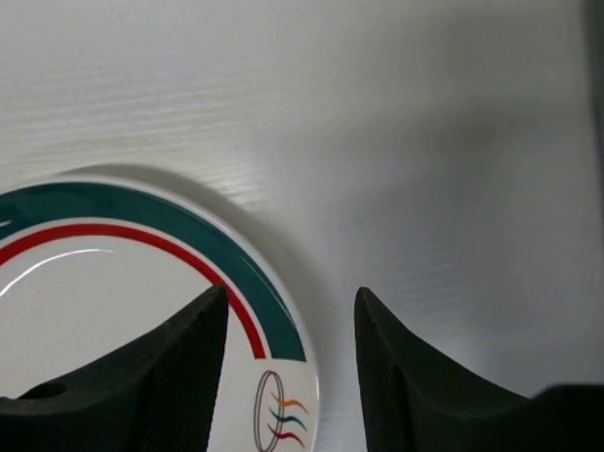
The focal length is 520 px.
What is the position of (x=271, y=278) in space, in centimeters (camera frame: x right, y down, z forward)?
(-1.4, 2.3, 23.1)

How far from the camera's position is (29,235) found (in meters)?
0.229

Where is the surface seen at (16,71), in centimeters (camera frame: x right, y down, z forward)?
(-12.5, -6.8, 22.8)

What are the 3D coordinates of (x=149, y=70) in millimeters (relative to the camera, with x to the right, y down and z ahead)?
(-66, -68, 227)

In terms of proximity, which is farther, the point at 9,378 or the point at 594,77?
the point at 9,378

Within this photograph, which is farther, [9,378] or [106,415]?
[9,378]

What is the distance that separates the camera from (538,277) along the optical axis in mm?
238

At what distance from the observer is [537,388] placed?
0.804ft

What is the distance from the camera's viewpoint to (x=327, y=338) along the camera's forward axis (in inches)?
9.55

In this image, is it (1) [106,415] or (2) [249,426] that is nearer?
(1) [106,415]

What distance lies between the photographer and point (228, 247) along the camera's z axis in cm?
22.8

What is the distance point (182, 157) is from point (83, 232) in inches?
2.21

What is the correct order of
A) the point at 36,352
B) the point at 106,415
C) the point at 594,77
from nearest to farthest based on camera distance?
1. the point at 106,415
2. the point at 594,77
3. the point at 36,352

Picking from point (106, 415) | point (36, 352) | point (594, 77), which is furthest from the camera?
point (36, 352)

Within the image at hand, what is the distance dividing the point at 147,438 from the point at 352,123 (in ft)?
0.573

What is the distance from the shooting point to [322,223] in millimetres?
235

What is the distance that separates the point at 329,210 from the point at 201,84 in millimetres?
79

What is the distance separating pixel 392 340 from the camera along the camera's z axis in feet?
0.332

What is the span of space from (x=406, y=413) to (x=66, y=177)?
201 millimetres

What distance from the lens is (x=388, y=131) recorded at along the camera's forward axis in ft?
0.752

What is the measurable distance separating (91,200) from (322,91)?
4.41 inches

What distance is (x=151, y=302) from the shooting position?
23.8cm

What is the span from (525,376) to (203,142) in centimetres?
18.6
